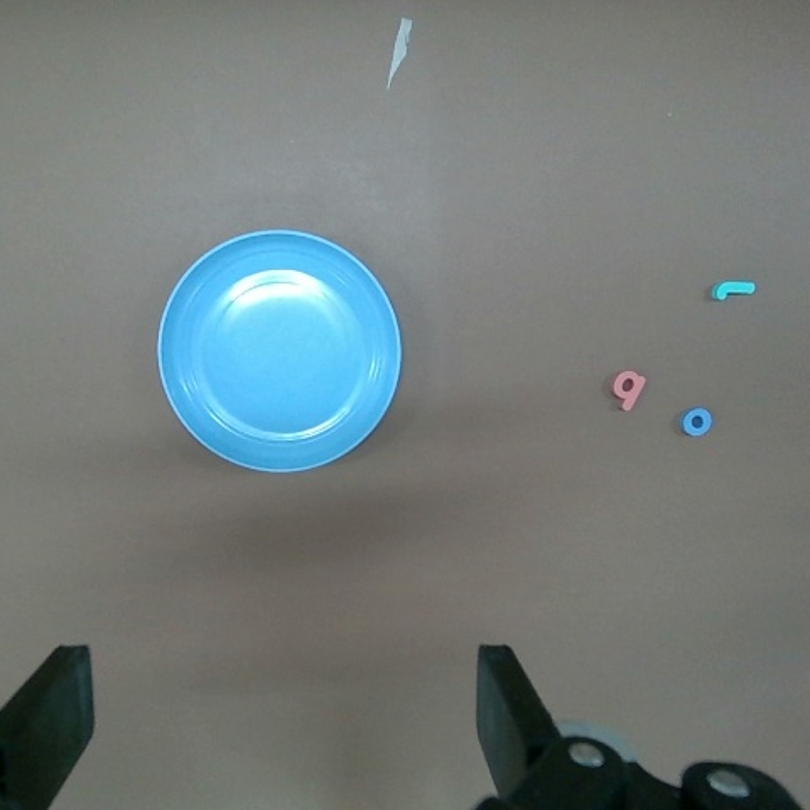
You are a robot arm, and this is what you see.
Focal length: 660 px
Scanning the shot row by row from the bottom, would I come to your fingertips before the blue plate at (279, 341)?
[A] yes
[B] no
A
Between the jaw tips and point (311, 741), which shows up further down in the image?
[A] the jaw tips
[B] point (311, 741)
B
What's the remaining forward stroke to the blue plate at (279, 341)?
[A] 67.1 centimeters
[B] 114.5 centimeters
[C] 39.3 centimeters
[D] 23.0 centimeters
C
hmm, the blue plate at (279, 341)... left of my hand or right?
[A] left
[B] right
A
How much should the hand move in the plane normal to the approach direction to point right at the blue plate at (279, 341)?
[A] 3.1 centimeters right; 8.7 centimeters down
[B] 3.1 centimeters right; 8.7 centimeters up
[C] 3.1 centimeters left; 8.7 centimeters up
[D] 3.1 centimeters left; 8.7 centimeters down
C
